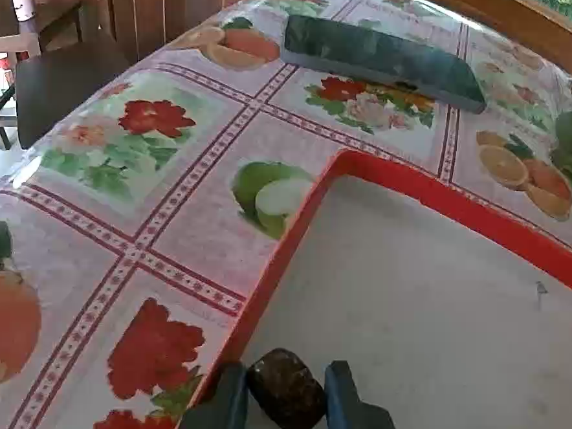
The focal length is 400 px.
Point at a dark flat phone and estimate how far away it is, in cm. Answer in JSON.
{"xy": [380, 59], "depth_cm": 26.5}
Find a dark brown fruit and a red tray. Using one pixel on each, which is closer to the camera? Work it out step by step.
Dark brown fruit: at (287, 388), depth ≈ 11.4 cm
Red tray: at (484, 219), depth ≈ 17.1 cm
Depths: 11.4 < 17.1
Answer: dark brown fruit
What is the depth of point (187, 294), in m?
0.156
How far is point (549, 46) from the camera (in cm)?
78.8
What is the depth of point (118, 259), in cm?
15.6
